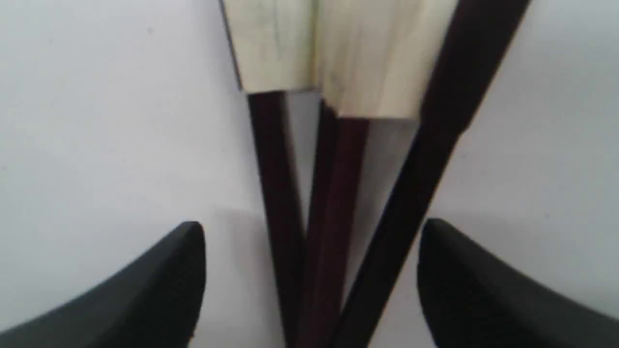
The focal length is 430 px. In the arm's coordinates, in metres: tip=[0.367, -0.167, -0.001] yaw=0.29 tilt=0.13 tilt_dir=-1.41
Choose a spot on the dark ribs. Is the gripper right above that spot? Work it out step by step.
Dark ribs: pixel (334, 202)
Going straight down, the gripper lands at: (310, 254)
Offset right in the image ≈ 0.006 m
Offset up in the image ≈ 0.020 m
Image right, in the arm's axes = (cos(yaw), sin(yaw)) = (cos(0.29), sin(0.29)) = (0.958, 0.286)
Image up, in the arm's axes = (-sin(yaw), cos(yaw)) = (-0.286, 0.958)
Move = offset right * image right + offset up * image up = 0.006 * (0.958, 0.286) + 0.020 * (-0.286, 0.958) = (0.000, 0.021) m
Target = tip + move = (0.367, -0.167) + (0.000, 0.021) = (0.367, -0.146) m
Length of the move = sqrt(0.000^2 + 0.021^2) = 0.021 m
Lined up (within 0.02 m)? 0.021 >= 0.02, so no
